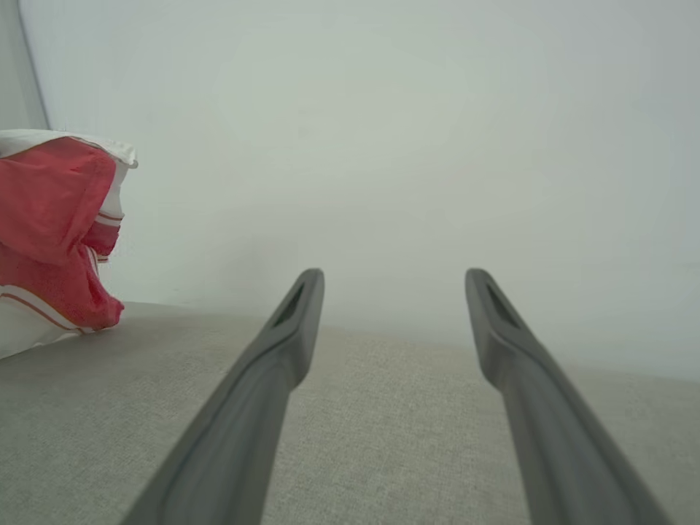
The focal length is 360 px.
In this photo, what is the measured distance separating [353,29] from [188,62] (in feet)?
1.054

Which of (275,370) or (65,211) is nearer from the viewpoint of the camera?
(275,370)

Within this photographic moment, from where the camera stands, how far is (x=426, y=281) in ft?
1.875

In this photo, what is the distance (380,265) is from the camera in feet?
1.963

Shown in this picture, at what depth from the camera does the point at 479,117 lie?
1.541 feet

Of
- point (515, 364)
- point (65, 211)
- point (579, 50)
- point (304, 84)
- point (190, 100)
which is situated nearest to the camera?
point (515, 364)

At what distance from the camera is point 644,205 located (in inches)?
16.22

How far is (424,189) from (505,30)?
231mm

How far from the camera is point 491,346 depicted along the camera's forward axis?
79 millimetres

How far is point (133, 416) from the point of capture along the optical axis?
0.322 meters

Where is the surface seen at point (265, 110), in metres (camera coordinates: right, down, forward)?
(-0.142, -0.256, 0.610)

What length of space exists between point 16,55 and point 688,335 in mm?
1330

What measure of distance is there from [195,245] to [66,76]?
0.462m

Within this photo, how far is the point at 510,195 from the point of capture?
480mm

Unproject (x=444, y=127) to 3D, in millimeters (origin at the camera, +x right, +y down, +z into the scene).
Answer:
(135, -193, 493)

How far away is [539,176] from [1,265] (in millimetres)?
620

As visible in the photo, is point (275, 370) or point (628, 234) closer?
point (275, 370)

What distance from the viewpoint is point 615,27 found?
37.5cm

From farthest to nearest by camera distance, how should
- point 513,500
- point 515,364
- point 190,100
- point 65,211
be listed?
point 190,100 → point 65,211 → point 513,500 → point 515,364

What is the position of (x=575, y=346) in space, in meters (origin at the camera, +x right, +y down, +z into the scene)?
(0.341, 0.128, 0.499)

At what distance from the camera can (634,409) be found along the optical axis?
277 millimetres

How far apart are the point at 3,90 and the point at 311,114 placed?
2.255ft

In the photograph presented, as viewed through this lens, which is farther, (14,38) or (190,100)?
(14,38)
